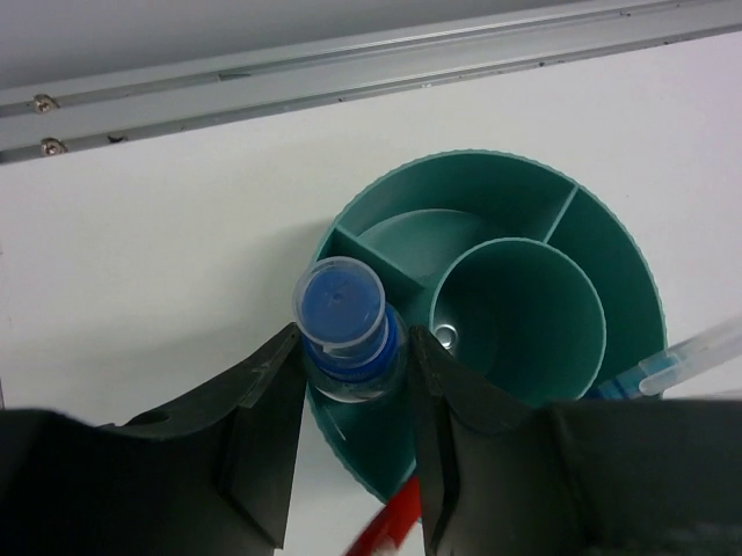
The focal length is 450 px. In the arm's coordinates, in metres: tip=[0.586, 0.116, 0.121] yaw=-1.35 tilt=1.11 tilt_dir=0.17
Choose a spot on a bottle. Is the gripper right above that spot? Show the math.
Bottle: at (339, 304)
Going straight down, the gripper lands at: (356, 333)
Error right in the picture ≈ -0.007 m
Error up in the picture ≈ 0.002 m
Picture right, in the arm's axes = (cos(yaw), sin(yaw)) = (cos(-1.35), sin(-1.35)) = (0.219, -0.976)
Picture up, in the arm's axes = (-sin(yaw), cos(yaw)) = (0.976, 0.219)
Move = error right · picture right + error up · picture up = -0.007 · (0.219, -0.976) + 0.002 · (0.976, 0.219) = (0.000, 0.007) m
Target = tip + move = (0.586, 0.116) + (0.000, 0.007) = (0.586, 0.123) m
Length of the move = √(0.000² + 0.007²) = 0.007 m
Lined up (within 0.02 m)? 0.007 < 0.02, so yes
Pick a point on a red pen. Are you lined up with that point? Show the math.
Red pen: at (388, 532)
Going straight down, the gripper lands at: (356, 333)
Error right in the picture ≈ 0.010 m
Error up in the picture ≈ -0.061 m
Picture right, in the arm's axes = (cos(yaw), sin(yaw)) = (cos(-1.35), sin(-1.35)) = (0.219, -0.976)
Picture up, in the arm's axes = (-sin(yaw), cos(yaw)) = (0.976, 0.219)
Move = error right · picture right + error up · picture up = 0.010 · (0.219, -0.976) + (-0.061) · (0.976, 0.219) = (-0.057, -0.023) m
Target = tip + move = (0.586, 0.116) + (-0.057, -0.023) = (0.529, 0.093) m
Length of the move = √((-0.057)² + (-0.023)²) = 0.061 m
Lined up (within 0.02 m)? 0.061 ≥ 0.02, so no
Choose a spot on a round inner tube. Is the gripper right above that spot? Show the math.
Round inner tube: at (518, 304)
Going straight down, the gripper lands at: (356, 333)
Error right in the picture ≈ 0.072 m
Error up in the picture ≈ 0.018 m
Picture right, in the arm's axes = (cos(yaw), sin(yaw)) = (cos(-1.35), sin(-1.35)) = (0.219, -0.976)
Picture up, in the arm's axes = (-sin(yaw), cos(yaw)) = (0.976, 0.219)
Move = error right · picture right + error up · picture up = 0.072 · (0.219, -0.976) + 0.018 · (0.976, 0.219) = (0.033, -0.066) m
Target = tip + move = (0.586, 0.116) + (0.033, -0.066) = (0.619, 0.050) m
Length of the move = √(0.033² + (-0.066)²) = 0.074 m
Lined up (within 0.02 m)? 0.074 ≥ 0.02, so no
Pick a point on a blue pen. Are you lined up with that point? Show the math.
Blue pen: at (696, 353)
Going straight down, the gripper lands at: (356, 333)
Error right in the picture ≈ 0.117 m
Error up in the picture ≈ -0.007 m
Picture right, in the arm's axes = (cos(yaw), sin(yaw)) = (cos(-1.35), sin(-1.35)) = (0.219, -0.976)
Picture up, in the arm's axes = (-sin(yaw), cos(yaw)) = (0.976, 0.219)
Move = error right · picture right + error up · picture up = 0.117 · (0.219, -0.976) + (-0.007) · (0.976, 0.219) = (0.019, -0.116) m
Target = tip + move = (0.586, 0.116) + (0.019, -0.116) = (0.605, 0.000) m
Length of the move = √(0.019² + (-0.116)²) = 0.118 m
Lined up (within 0.02 m)? 0.118 ≥ 0.02, so no
